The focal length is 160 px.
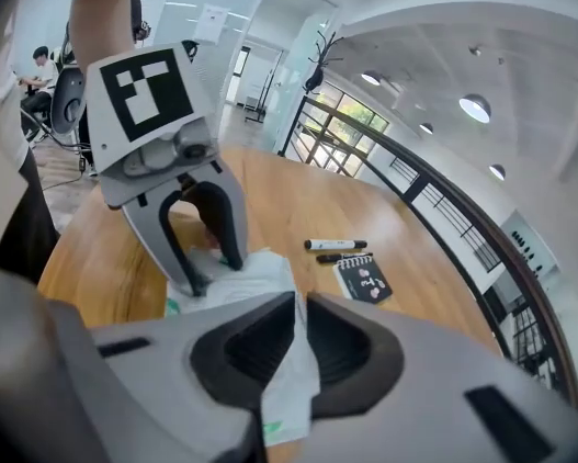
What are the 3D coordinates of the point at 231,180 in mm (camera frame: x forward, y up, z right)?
(156, 50, -57)

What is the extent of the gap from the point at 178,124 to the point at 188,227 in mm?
162

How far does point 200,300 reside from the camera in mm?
137

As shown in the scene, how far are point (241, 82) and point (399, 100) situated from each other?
15.200ft

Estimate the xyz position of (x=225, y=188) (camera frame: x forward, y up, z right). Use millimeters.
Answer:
(151, 40, -61)

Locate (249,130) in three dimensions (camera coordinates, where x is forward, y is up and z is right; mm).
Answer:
(2827, 1940, -803)

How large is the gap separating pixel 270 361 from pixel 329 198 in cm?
39.0

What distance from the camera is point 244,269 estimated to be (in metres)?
0.173

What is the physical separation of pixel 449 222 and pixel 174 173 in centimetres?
653.0

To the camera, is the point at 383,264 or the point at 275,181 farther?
the point at 275,181

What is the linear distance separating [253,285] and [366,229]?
31.8 cm

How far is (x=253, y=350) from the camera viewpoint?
0.075 metres

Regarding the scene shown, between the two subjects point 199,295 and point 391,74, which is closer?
point 199,295

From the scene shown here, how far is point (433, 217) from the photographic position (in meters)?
4.427

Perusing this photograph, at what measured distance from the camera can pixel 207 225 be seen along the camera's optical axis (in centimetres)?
19.5

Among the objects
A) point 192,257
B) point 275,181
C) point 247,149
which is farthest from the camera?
point 247,149

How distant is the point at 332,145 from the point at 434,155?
363.0 cm

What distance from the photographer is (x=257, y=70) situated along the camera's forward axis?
10.750 feet

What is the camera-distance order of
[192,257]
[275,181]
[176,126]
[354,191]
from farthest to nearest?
[354,191] → [275,181] → [192,257] → [176,126]

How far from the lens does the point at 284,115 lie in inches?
80.48

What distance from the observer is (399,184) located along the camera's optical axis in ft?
16.837

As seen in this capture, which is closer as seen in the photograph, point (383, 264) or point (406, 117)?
point (383, 264)

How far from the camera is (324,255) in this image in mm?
266
